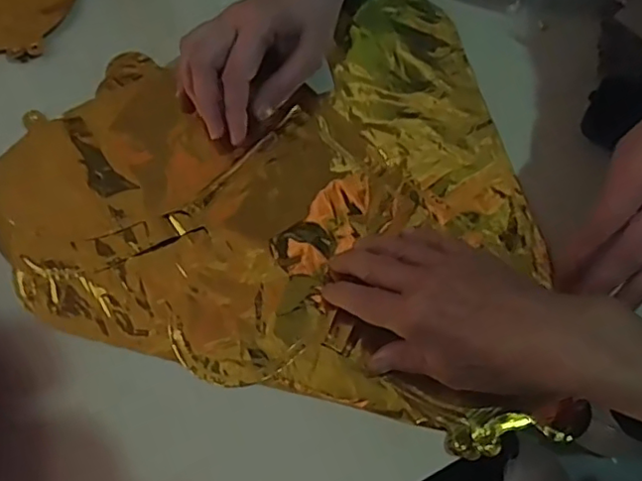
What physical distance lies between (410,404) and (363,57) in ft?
0.965

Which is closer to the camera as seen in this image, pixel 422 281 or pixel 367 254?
pixel 422 281

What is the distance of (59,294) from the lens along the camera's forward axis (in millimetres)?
399

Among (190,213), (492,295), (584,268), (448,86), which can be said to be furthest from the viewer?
(448,86)

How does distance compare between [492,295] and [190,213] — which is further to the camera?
[190,213]

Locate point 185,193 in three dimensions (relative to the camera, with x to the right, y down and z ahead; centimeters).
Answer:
(-10.2, -3.3, 44.0)

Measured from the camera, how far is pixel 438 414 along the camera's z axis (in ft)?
1.214

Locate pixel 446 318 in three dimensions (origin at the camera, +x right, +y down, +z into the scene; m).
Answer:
(0.070, 0.045, 0.325)

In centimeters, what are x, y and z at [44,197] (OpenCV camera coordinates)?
(-20.6, -3.0, 43.5)

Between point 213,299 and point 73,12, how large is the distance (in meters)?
0.290

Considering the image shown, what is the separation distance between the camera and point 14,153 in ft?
1.478

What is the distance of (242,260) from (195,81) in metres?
0.136

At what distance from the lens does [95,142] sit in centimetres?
45.8

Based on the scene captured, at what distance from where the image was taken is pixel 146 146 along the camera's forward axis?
456 millimetres

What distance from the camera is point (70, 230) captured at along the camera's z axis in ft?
1.398

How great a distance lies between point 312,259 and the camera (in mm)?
409

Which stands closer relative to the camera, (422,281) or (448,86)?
(422,281)

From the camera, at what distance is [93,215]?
0.433 m

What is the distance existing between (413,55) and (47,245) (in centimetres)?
32.6

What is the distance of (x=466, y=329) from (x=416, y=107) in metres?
0.226

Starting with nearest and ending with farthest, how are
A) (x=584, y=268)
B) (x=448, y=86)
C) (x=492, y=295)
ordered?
(x=492, y=295) < (x=584, y=268) < (x=448, y=86)

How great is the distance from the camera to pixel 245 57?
0.429 m

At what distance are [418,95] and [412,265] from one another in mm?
182
